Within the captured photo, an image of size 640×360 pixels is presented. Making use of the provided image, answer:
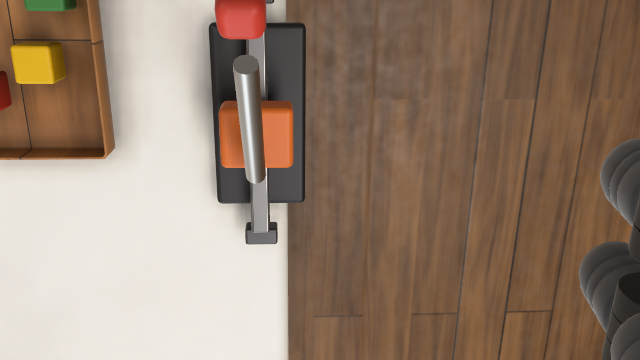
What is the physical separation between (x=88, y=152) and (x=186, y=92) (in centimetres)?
12.4

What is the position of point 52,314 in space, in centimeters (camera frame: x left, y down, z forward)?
(32.9, 16.5, 70.7)

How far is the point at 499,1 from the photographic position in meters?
1.374

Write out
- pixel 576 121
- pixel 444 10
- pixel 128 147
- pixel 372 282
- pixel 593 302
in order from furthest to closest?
pixel 372 282 → pixel 576 121 → pixel 444 10 → pixel 128 147 → pixel 593 302

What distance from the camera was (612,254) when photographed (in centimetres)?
15.5

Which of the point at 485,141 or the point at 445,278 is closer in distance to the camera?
the point at 485,141

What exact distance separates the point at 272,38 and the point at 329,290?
3.691 ft

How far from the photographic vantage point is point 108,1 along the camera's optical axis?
587 mm

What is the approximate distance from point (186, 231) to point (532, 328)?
53.05 inches

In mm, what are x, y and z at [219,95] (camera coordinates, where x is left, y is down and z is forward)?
(106, -89, 608)

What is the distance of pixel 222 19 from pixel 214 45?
0.259 metres

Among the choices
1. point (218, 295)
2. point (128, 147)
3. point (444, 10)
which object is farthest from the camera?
point (444, 10)

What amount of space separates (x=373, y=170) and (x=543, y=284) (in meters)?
0.619

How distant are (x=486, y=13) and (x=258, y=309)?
98.9cm

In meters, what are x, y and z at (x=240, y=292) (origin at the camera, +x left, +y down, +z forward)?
(0.099, 0.140, 0.713)

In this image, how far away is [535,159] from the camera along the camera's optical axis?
152.0 centimetres

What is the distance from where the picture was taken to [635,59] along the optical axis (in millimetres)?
1444

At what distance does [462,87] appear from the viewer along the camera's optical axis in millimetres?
1441

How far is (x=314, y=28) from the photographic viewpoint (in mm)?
1368

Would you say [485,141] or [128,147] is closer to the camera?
[128,147]

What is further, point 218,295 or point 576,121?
point 576,121

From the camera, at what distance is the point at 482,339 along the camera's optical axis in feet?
5.602

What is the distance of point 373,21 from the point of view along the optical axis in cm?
137.1
